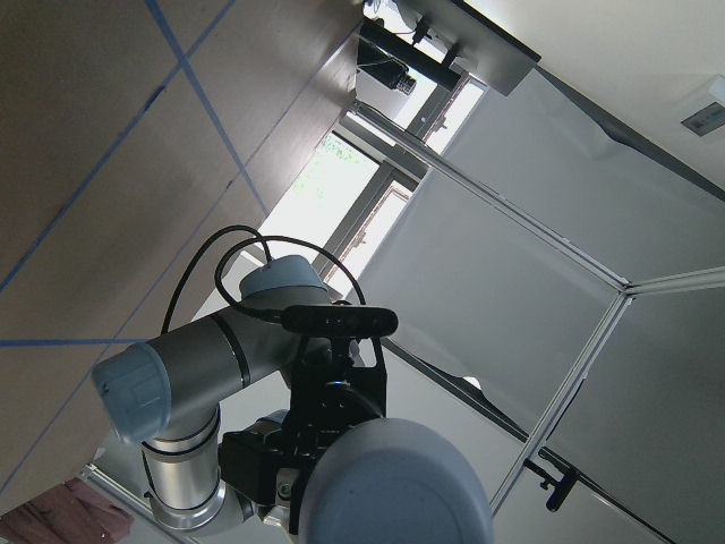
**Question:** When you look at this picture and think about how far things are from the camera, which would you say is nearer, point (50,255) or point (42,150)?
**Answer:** Looking at point (50,255) and point (42,150), what sits nearer the lens is point (42,150).

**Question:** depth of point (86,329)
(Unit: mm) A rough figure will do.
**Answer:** Point (86,329) appears at a camera distance of 810 mm.

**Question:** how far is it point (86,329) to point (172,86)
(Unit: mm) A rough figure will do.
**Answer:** From point (86,329) to point (172,86) it is 414 mm.

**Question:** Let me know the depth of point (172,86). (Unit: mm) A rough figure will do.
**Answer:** From the viewpoint of this photo, point (172,86) is 616 mm away.

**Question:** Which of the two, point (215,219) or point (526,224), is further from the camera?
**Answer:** Of the two, point (215,219) and point (526,224), the farther is point (526,224).

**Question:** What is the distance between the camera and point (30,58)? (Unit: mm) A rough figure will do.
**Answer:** The distance between the camera and point (30,58) comes out to 415 mm.

